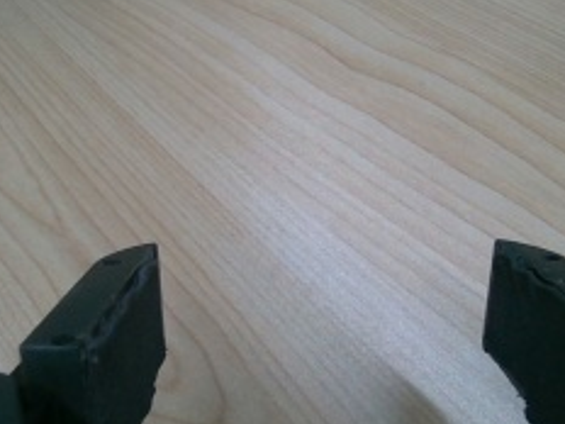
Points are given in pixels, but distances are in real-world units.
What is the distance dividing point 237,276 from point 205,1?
0.391ft

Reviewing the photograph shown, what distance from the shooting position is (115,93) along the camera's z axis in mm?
172

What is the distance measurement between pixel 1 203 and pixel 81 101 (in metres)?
0.043

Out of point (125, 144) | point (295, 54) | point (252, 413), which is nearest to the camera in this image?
point (252, 413)

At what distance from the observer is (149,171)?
153 millimetres

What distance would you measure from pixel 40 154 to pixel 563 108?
0.165 metres

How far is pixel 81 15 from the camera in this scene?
0.195 metres

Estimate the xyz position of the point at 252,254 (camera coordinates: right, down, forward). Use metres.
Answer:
(-0.008, 0.011, 0.138)

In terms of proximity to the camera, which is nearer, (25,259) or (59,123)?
(25,259)

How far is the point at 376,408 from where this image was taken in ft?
0.379

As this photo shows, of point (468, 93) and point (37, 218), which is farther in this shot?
point (468, 93)

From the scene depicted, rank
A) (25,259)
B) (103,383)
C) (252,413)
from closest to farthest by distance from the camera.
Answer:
(103,383), (252,413), (25,259)

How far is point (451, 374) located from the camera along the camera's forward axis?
121mm

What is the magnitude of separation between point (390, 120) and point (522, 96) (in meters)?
0.047

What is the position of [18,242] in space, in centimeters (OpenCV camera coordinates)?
(-6.9, 0.8, 13.7)

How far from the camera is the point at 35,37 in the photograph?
187mm

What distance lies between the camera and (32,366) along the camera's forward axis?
61mm

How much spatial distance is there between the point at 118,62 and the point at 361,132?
0.280 feet

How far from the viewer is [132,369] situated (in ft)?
0.248

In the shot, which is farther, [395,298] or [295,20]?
[295,20]

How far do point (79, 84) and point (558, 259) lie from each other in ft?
0.492

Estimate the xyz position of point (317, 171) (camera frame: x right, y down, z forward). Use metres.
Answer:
(0.010, -0.012, 0.155)

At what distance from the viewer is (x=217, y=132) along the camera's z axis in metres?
0.163
